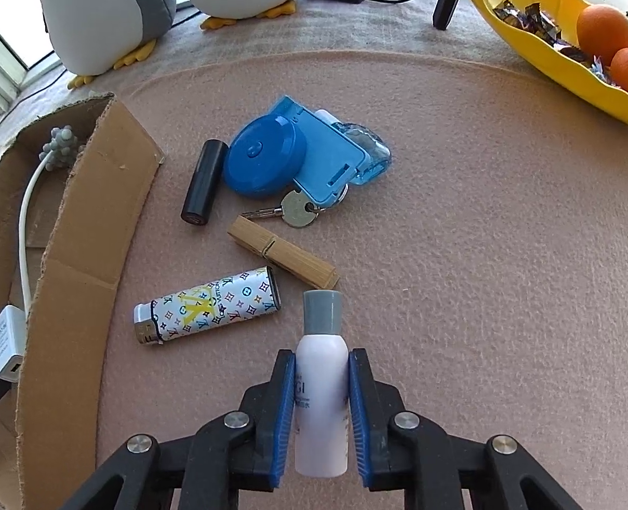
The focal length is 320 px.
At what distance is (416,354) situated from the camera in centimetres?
13.7

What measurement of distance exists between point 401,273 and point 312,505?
0.122 metres

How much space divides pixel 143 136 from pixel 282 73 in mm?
113

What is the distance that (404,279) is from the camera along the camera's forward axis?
15.0cm

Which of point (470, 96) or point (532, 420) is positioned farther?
point (470, 96)

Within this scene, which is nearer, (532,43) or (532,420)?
(532,420)

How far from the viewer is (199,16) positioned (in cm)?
30.1

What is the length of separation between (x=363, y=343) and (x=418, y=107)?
15.3cm

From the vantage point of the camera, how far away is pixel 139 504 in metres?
0.043

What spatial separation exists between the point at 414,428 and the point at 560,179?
0.183 m

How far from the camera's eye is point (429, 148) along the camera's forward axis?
0.573 feet

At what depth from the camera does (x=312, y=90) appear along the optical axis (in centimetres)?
20.5

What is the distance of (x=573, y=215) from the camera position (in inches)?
5.78

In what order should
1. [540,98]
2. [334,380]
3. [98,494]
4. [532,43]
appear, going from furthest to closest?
[540,98] > [532,43] > [334,380] > [98,494]

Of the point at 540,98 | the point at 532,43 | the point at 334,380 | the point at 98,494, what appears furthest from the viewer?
the point at 540,98

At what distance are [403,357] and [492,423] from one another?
0.057 m

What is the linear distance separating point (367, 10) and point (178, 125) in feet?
0.700

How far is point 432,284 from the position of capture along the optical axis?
147 mm

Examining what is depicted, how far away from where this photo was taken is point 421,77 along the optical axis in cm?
19.9

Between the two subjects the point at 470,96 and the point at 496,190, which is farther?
the point at 470,96

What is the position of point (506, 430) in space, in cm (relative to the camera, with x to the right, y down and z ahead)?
(9.1, 8.2, 11.6)

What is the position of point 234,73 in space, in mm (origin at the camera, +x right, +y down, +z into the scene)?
(-65, -150, 228)

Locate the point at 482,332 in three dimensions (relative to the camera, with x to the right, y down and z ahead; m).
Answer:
(0.080, 0.036, 0.135)
